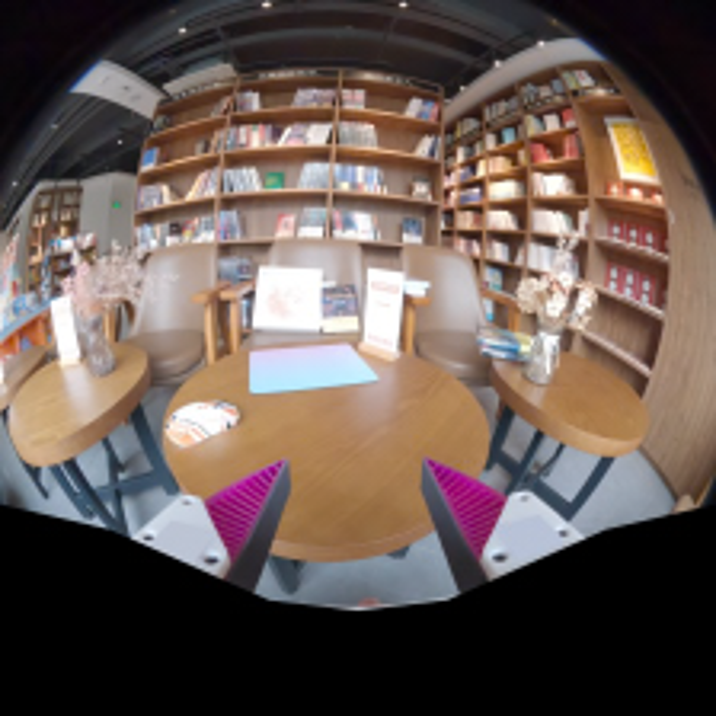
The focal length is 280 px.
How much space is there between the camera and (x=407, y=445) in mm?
401

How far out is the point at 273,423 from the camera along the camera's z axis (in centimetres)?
42.6

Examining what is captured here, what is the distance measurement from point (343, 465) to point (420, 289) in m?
0.789

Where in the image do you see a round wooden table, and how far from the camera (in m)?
[369,433], 0.425 m

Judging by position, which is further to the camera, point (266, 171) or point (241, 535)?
point (266, 171)

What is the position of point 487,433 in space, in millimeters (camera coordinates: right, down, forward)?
(222, 131, 432)

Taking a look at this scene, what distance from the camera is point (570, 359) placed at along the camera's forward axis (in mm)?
790

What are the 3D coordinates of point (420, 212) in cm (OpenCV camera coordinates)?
(54.0, -125.7, 216.7)

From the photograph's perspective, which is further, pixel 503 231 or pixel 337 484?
pixel 503 231

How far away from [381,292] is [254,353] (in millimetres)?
346

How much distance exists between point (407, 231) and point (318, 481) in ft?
7.063

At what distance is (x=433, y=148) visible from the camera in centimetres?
172.5

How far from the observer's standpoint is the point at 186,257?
110.1 centimetres

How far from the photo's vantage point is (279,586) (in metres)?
0.531

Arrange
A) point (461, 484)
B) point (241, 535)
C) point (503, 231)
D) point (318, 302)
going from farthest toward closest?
point (503, 231), point (318, 302), point (461, 484), point (241, 535)

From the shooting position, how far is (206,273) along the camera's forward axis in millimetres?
1123

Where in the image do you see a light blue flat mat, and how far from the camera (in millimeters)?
(311, 369), 605 millimeters

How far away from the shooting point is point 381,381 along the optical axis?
577 mm

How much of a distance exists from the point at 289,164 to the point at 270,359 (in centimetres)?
200.8
